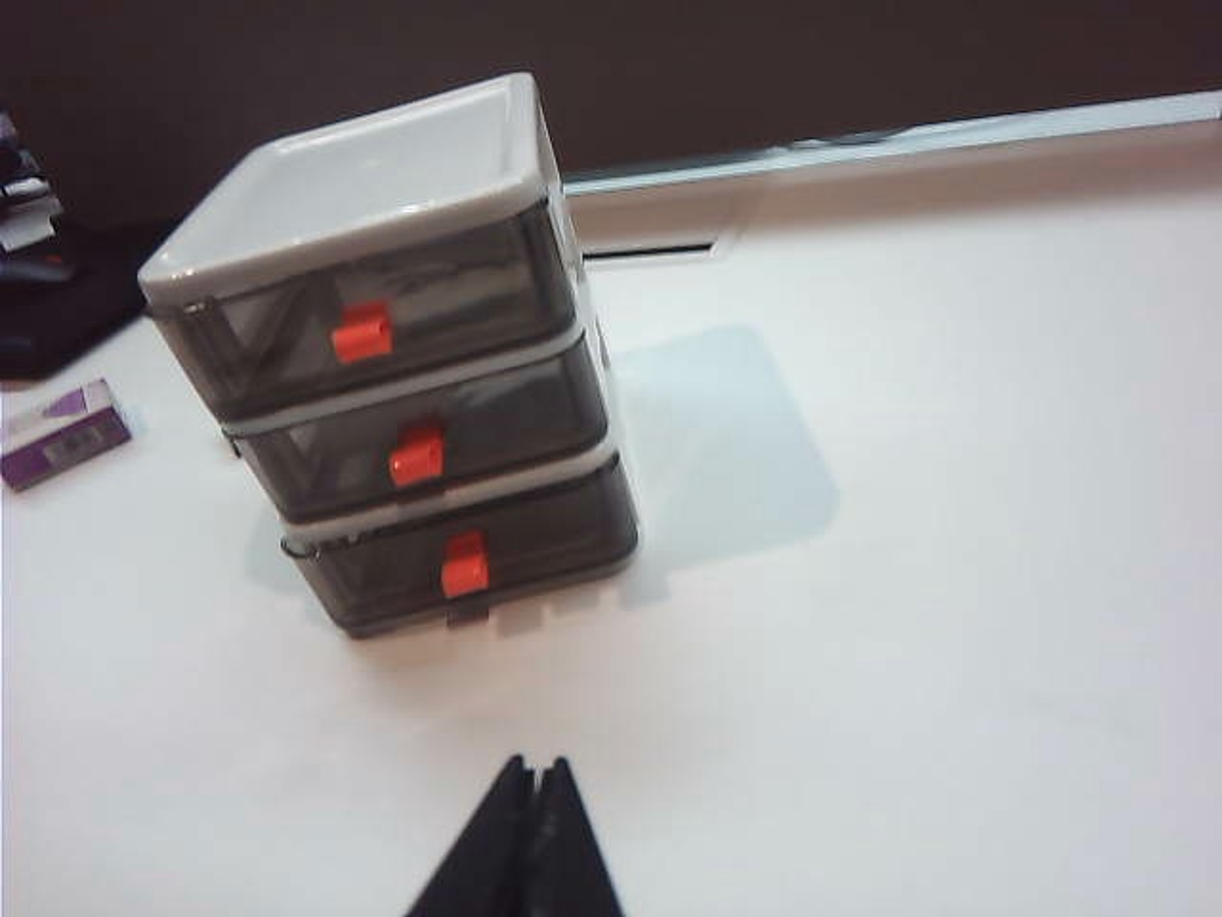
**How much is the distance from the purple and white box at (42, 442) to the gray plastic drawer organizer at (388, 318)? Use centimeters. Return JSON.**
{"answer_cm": 37.4}

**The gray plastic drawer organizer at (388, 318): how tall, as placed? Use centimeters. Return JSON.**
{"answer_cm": 15.6}

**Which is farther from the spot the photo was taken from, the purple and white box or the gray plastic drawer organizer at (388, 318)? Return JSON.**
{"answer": "purple and white box"}

